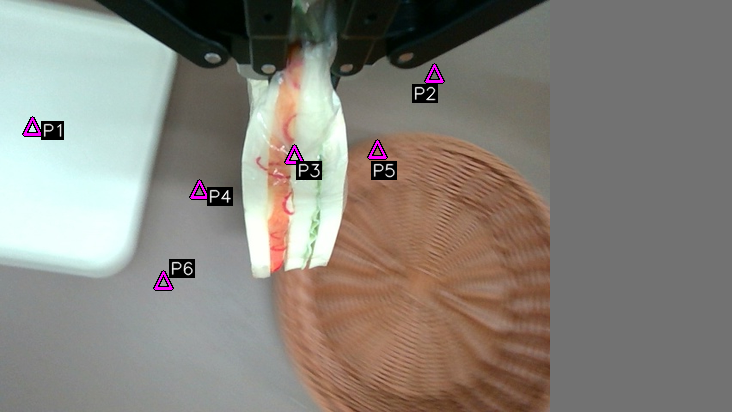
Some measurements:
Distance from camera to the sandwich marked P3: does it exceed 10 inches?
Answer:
no
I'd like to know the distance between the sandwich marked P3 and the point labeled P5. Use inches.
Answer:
8.2
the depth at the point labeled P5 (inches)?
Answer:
12.7
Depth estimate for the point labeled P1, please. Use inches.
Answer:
13.2
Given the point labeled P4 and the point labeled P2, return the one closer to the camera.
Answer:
point labeled P4
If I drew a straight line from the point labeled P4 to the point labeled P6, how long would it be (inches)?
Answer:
3.8
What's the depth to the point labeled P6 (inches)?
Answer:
12.9
